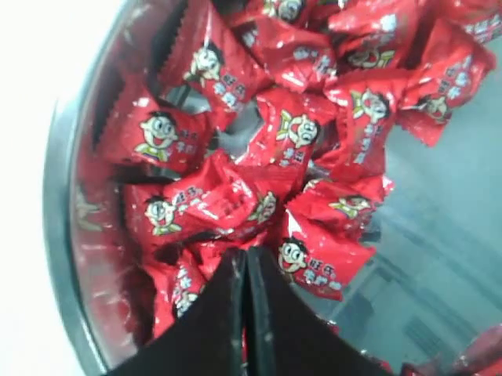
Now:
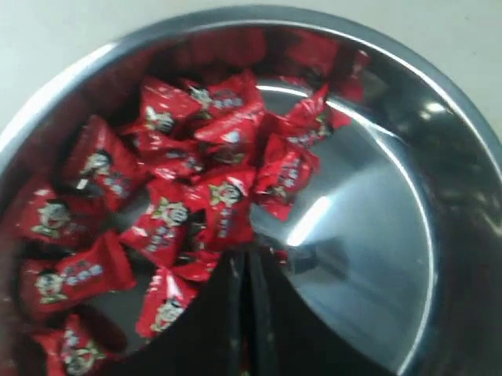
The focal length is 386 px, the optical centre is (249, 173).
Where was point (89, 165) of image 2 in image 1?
[195, 65]
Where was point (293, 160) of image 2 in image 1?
[464, 59]
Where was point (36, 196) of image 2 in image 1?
[136, 106]
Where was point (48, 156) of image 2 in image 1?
[147, 55]
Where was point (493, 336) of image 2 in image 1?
out of view
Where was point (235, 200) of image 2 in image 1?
[382, 114]
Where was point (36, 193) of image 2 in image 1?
[135, 102]
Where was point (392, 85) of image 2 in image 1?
out of view
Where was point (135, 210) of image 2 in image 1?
[244, 128]
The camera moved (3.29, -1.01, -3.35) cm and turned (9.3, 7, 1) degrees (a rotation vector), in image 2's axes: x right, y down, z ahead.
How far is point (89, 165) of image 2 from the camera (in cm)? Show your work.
In image 1: (195, 65)
Lens distortion: small
Without the rotation = (195, 65) rotated by (-9.3, -7, -1) degrees = (147, 130)
Shift in x = 147 - 89 = 58 px
Pixels from centre = 147 - 249 = -102 px
Depth = (focal length * move right - pixels from centre * move ahead) / shift = (386 * 3.29 - (-102) * (-3.35)) / 58 = (1269.94 - 341.7) / 58 = 928.24 / 58 = 16.0 cm
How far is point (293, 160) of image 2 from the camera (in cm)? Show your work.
In image 1: (464, 59)
Lens distortion: small
Without the rotation = (464, 59) rotated by (-9.3, -7, -1) degrees = (399, 126)
Shift in x = 399 - 293 = 106 px
Pixels from centre = 399 - 249 = 150 px
Depth = (focal length * move right - pixels from centre * move ahead) / shift = (386 * 3.29 - 150 * (-3.35)) / 106 = (1269.94 - (-502.5)) / 106 = 1772.44 / 106 = 16.7 cm
